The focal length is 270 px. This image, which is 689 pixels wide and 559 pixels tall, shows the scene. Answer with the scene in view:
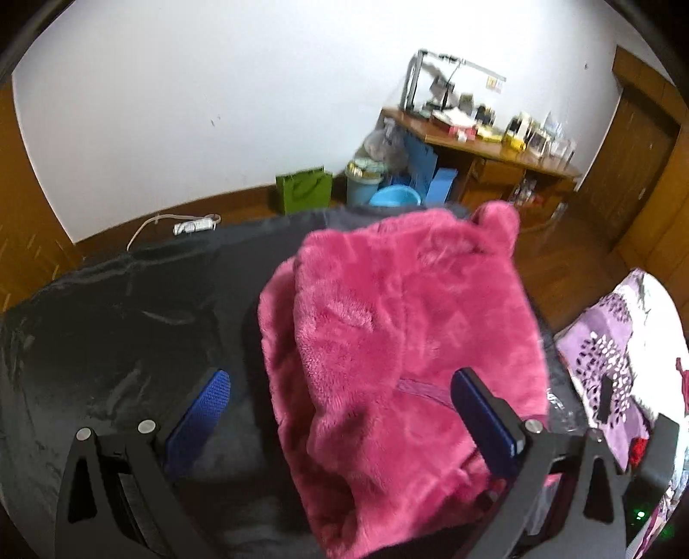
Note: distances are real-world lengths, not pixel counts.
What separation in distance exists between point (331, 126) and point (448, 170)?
695mm

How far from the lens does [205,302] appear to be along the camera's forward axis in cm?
34.4

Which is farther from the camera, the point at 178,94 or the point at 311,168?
the point at 311,168

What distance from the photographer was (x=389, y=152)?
135.9 cm

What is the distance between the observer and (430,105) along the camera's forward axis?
4.125ft

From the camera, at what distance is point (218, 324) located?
32.9 cm

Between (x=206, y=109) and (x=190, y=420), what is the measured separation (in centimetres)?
141.7

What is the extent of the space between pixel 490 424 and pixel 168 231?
176.6cm

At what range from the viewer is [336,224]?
1.463 feet

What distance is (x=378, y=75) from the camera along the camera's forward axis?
1095mm

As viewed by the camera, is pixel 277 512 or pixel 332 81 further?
pixel 332 81

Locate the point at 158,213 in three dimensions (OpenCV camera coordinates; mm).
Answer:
(-1076, -473, 1276)

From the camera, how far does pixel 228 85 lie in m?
0.897

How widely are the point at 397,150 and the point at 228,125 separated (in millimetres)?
944

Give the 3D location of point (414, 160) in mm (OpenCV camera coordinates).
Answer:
(423, -738, 1305)

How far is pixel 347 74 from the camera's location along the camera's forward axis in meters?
1.054

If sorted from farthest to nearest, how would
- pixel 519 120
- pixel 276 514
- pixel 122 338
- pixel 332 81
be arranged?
pixel 519 120
pixel 332 81
pixel 122 338
pixel 276 514

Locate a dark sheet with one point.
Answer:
(108, 327)
